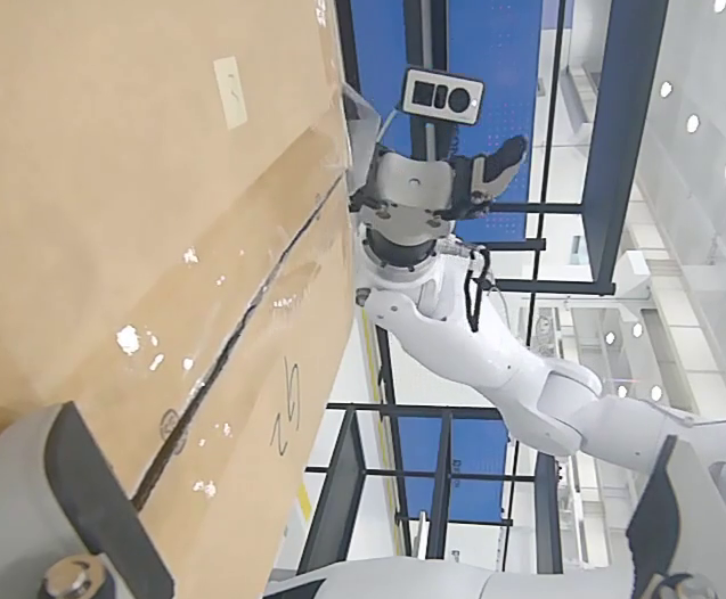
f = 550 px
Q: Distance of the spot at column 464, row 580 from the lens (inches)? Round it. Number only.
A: 21
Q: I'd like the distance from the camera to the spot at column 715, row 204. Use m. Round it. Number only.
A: 5.30
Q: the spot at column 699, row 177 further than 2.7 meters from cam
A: yes
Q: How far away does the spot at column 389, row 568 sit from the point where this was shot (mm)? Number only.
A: 578
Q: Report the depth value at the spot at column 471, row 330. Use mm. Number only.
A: 513
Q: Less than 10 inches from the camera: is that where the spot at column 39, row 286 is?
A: yes
